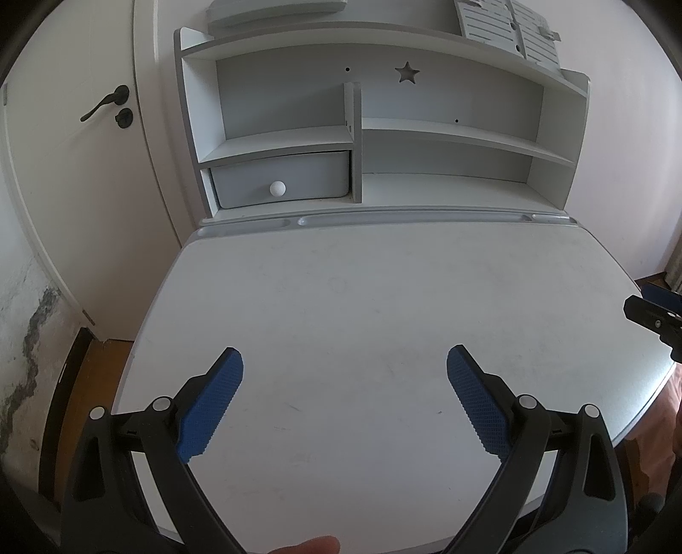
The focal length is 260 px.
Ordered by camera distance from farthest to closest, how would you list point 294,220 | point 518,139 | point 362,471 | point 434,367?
point 518,139, point 294,220, point 434,367, point 362,471

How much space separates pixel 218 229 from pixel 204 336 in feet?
0.69

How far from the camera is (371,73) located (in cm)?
38.6

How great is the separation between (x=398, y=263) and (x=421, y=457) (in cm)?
21.4

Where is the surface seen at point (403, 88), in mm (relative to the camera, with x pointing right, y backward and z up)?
(120, -406, 370)

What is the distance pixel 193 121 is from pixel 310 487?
1.533 ft

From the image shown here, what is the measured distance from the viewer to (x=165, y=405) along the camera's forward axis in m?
0.06

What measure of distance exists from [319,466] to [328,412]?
0.04 m

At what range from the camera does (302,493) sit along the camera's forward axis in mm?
129

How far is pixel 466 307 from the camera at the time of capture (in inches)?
9.89

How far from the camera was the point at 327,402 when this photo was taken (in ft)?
0.60

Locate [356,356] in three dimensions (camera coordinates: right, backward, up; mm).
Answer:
(12, -214, -68)

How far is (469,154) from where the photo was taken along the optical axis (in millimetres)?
503

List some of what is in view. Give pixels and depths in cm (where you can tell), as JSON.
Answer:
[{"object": "black lever handle", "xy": [121, 94]}, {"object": "white worktop", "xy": [384, 298], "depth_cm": 26.3}, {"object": "small drawer", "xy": [281, 179], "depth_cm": 39.6}, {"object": "star cut-out", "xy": [407, 73], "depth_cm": 38.5}]

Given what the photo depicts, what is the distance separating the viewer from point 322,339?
0.23 metres

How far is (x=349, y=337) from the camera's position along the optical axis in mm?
229

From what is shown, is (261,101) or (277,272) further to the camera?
(261,101)
